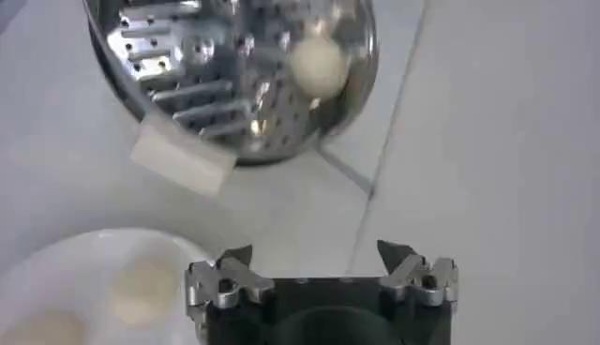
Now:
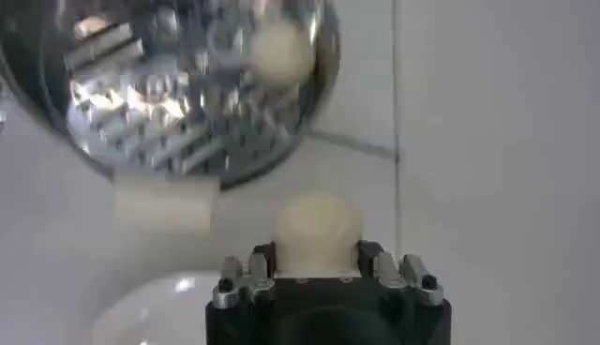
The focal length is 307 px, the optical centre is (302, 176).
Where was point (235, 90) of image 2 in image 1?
[269, 81]
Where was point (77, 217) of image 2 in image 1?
[59, 141]
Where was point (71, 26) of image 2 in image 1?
out of view
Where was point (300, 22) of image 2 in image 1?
[344, 46]
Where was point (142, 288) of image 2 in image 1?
[105, 233]
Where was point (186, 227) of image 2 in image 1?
[194, 187]
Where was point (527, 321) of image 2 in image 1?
out of view
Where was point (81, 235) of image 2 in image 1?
[57, 161]
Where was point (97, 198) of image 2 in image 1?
[87, 130]
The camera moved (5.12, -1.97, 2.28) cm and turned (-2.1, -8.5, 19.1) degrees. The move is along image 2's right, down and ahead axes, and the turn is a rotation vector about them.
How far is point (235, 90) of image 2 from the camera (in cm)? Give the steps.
Same point in image 1: (269, 81)
Lens distortion: small
Without the rotation = (269, 81) rotated by (2.1, 8.5, -19.1) degrees = (283, 79)
Disparity in x = 283 - 235 = 48 px
Pixels from centre = 283 - 302 = -19 px
Depth = (focal length * move right - pixels from centre * move ahead) / disparity = (307 * 5.12 - (-19) * 2.28) / 48 = (1571.84 - (-43.32)) / 48 = 1615.16 / 48 = 33.6 cm
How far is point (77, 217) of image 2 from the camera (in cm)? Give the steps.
Same point in image 1: (59, 141)
Lens distortion: small
Without the rotation = (59, 141) rotated by (2.1, 8.5, -19.1) degrees = (125, 200)
Disparity in x = 125 - 77 = 48 px
Pixels from centre = 125 - 302 = -177 px
Depth = (focal length * move right - pixels from centre * move ahead) / disparity = (307 * 5.12 - (-177) * 2.28) / 48 = (1571.84 - (-403.56)) / 48 = 1975.4 / 48 = 41.2 cm
